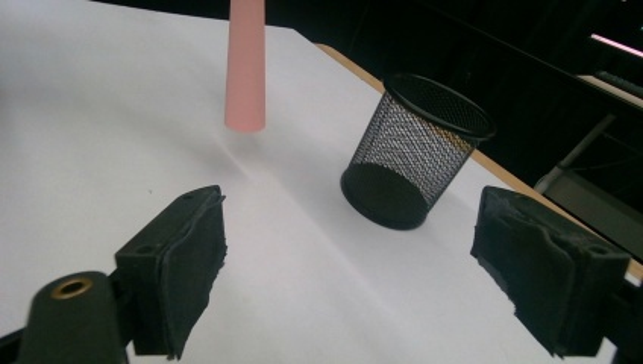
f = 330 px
Operator: Give me the depth of point <220, 34>. [mm] Number only.
Robot: 490
Operator: Give me the depth of point <328, 279>. [mm] Number only.
Robot: 208
Operator: Give me the depth of point <624, 100>. [mm] Number only.
Robot: 848
Operator: Give me the depth of point <50, 247>. [mm] Number only.
Robot: 167
Operator: Give me the depth of point <382, 238>. [mm] Number only.
Robot: 255
Operator: Give me the depth of point <88, 59>. [mm] Number only.
Robot: 315
Operator: Along the viewing direction, how far away is point <138, 37> (mm)? Number only.
Robot: 390
